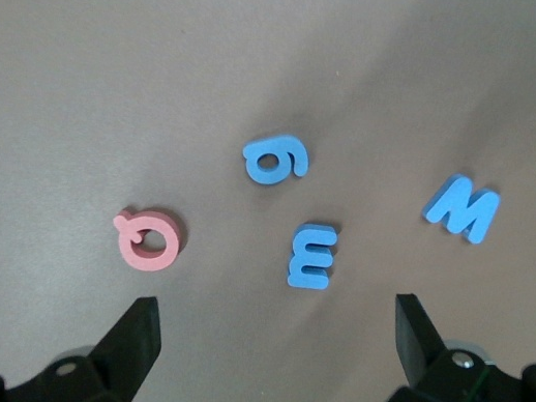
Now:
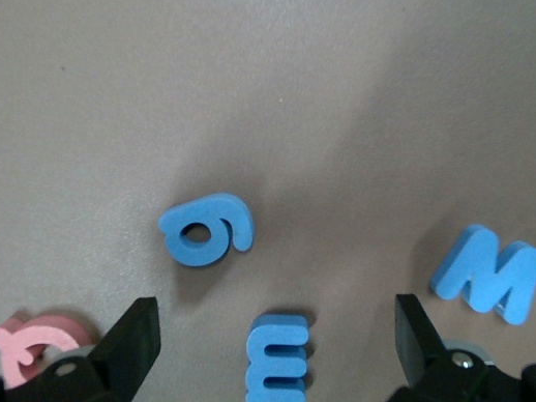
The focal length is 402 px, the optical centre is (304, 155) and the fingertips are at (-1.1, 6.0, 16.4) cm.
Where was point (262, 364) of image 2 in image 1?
[302, 256]
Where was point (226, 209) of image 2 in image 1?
[291, 146]
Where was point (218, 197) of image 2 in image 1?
[287, 137]
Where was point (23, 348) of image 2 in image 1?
[135, 231]
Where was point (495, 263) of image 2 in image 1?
[467, 201]
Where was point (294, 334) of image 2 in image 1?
[327, 237]
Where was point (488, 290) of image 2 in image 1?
[461, 219]
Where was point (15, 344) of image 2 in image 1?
[129, 227]
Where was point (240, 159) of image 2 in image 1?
[301, 108]
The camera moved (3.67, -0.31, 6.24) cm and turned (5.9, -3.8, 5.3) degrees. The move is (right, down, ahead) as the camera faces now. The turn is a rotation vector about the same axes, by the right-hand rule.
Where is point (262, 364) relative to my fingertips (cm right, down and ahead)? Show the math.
Match in image 1: (302, 256)
Lens distortion: small
With the camera's turn undone = (302, 256) rotated by (-5.9, 3.8, -5.3) degrees = (341, 300)
Disparity in x = 341 - 262 = 79 px
Pixels from centre = 341 - 304 = 37 px
Depth = (focal length * move right - pixels from centre * move ahead) / disparity = (402 * 3.67 - 37 * 6.24) / 79 = (1475.34 - 230.88) / 79 = 1244.46 / 79 = 15.8 cm
Right of the camera = (x - centre x) * depth / focal length = (262 - 304) * 15.8 / 402 = -1.7 cm
Down from the camera = (y - centre y) * depth / focal length = (364 - 155) * 15.8 / 402 = 8.2 cm
Offset = (right, down, depth) - fingertips = (-1.7, 8.2, 15.8) - (-1.1, 6.0, 16.4) = (-0.6, 2.2, -0.6) cm
Would the fingertips close on that exact spot? no
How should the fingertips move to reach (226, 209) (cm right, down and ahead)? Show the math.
Match in image 1: (291, 146)
Lens distortion: small
With the camera's turn undone = (291, 146) rotated by (-5.9, 3.8, -5.3) degrees = (319, 187)
Disparity in x = 319 - 226 = 93 px
Pixels from centre = 319 - 304 = 15 px
Depth = (focal length * move right - pixels from centre * move ahead) / disparity = (402 * 3.67 - 15 * 6.24) / 93 = (1475.34 - 93.6) / 93 = 1381.74 / 93 = 14.9 cm
Right of the camera = (x - centre x) * depth / focal length = (226 - 304) * 14.9 / 402 = -2.9 cm
Down from the camera = (y - centre y) * depth / focal length = (209 - 155) * 14.9 / 402 = 2.0 cm
Offset = (right, down, depth) - fingertips = (-2.9, 2.0, 14.9) - (-1.1, 6.0, 16.4) = (-1.8, -4.0, -1.5) cm
Would the fingertips close on that exact spot? no
